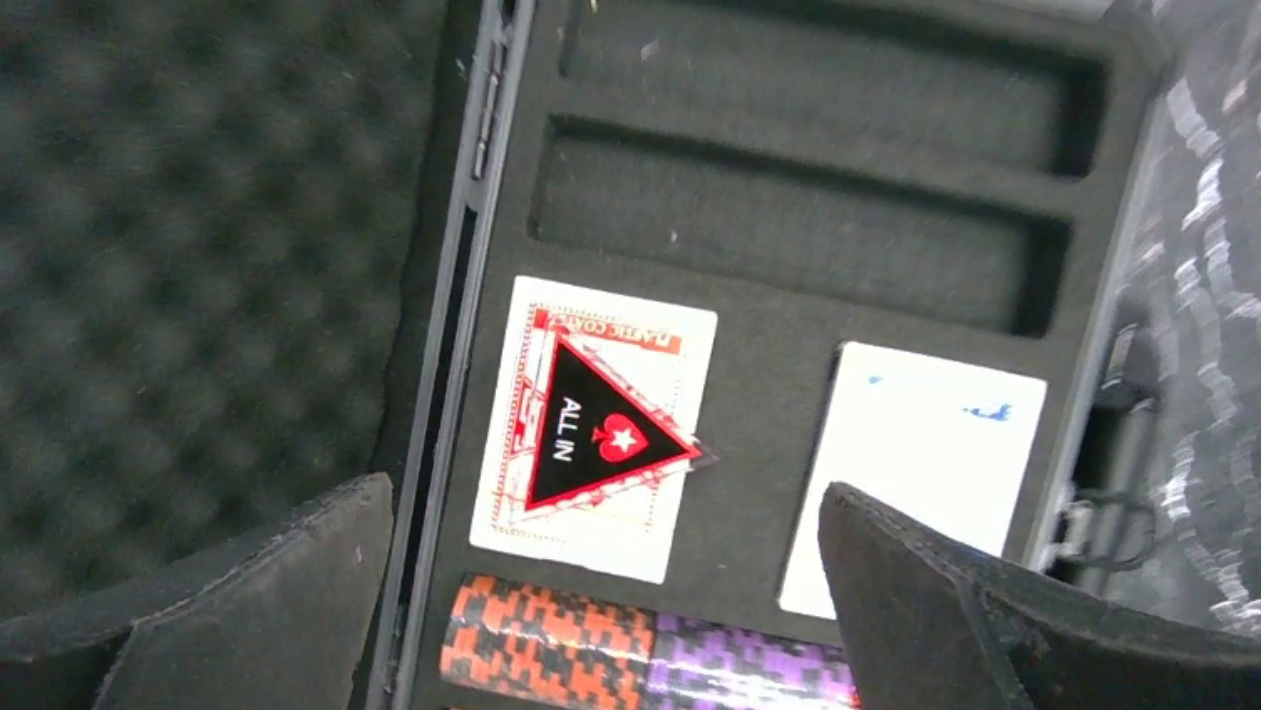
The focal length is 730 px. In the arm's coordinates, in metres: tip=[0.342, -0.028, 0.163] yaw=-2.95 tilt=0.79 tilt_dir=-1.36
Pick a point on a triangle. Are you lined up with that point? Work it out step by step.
Triangle: at (603, 439)
Where the gripper would land if lowered straight down: (609, 441)
Offset right in the image ≈ -0.002 m
Offset up in the image ≈ 0.000 m
Image right, in the arm's axes = (cos(yaw), sin(yaw)) = (cos(-2.95), sin(-2.95)) = (-0.982, -0.190)
Image up, in the arm's axes = (-sin(yaw), cos(yaw)) = (0.190, -0.982)
Move = offset right × image right + offset up × image up = -0.002 × (-0.982, -0.190) + 0.000 × (0.190, -0.982) = (0.002, 0.000) m
Target = tip + move = (0.342, -0.028) + (0.002, 0.000) = (0.344, -0.028) m
Length of the move = √(0.002² + 0.000²) = 0.002 m
Lined up (within 0.02 m)? 0.002 < 0.02, so yes
